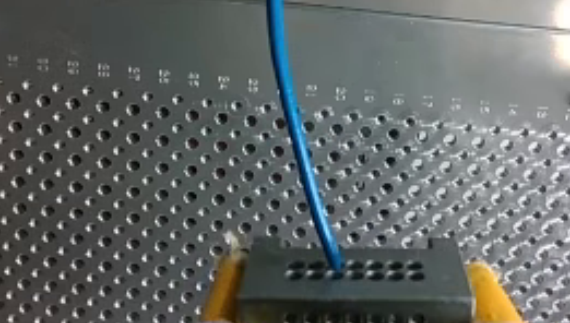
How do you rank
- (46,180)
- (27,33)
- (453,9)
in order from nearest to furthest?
1. (453,9)
2. (27,33)
3. (46,180)

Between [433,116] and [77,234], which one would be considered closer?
[433,116]

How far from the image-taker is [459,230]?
1.538 ft

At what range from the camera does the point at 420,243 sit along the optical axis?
0.475 meters

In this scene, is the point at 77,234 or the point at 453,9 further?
the point at 77,234

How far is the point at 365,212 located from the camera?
471 millimetres

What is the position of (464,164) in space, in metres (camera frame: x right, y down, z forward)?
(0.126, 0.002, 0.454)

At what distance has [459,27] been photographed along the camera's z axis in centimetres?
42.9

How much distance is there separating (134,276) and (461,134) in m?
0.261

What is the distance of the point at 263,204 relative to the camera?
47.5cm

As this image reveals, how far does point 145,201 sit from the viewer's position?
0.481m

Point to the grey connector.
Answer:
(352, 306)

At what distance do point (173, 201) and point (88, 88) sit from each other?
0.096m

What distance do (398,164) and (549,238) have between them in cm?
12.5

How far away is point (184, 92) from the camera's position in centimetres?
45.7

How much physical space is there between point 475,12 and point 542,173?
12.4 centimetres

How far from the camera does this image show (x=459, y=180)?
46.1cm

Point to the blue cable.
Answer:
(291,108)

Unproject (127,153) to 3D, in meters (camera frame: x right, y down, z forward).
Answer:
(-0.109, -0.005, 0.472)
